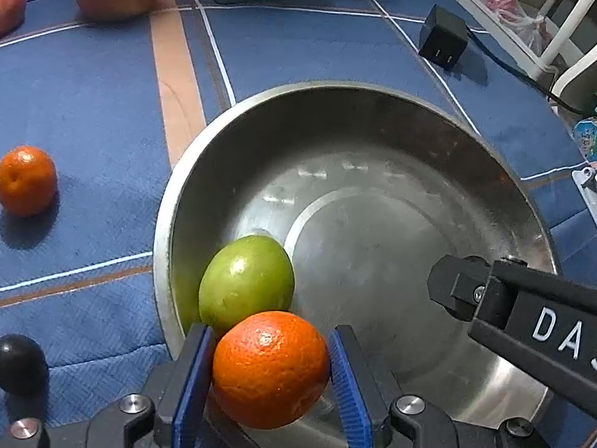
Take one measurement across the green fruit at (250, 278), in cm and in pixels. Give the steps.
Physical span ≈ 4.2 cm
Opposite edges: (198, 297), (291, 264)
Span in pixels = √((291 - 198)² + (297 - 264)²) = 99 px
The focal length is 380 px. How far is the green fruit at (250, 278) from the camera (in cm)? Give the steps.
Depth = focal length · physical span / span in pixels = 380 · 4.2 / 99 = 16.1 cm
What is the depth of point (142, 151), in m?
0.21
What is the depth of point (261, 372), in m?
0.10
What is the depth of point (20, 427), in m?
0.06
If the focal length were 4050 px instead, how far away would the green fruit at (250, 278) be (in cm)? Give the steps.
Depth = focal length · physical span / span in pixels = 4050 · 4.2 / 99 = 171.8 cm
